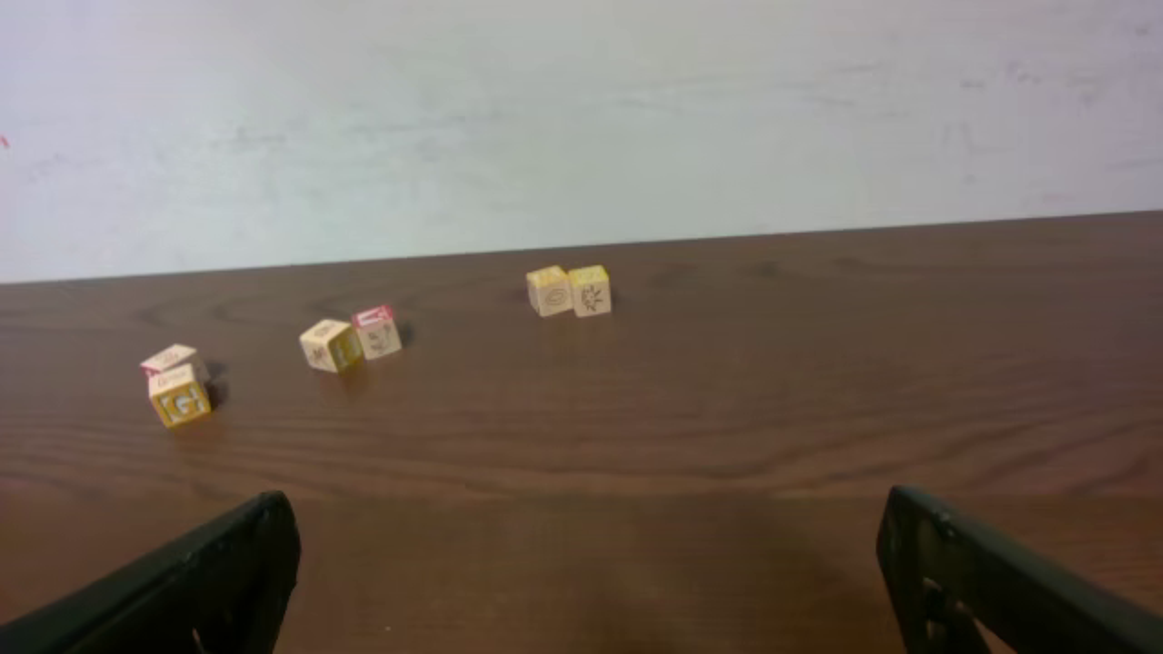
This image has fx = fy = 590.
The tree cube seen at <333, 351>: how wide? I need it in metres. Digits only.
0.038
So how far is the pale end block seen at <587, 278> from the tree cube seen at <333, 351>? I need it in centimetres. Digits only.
20.4
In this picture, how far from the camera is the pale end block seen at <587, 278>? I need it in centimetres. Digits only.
47.9
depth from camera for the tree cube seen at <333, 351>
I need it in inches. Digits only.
17.6
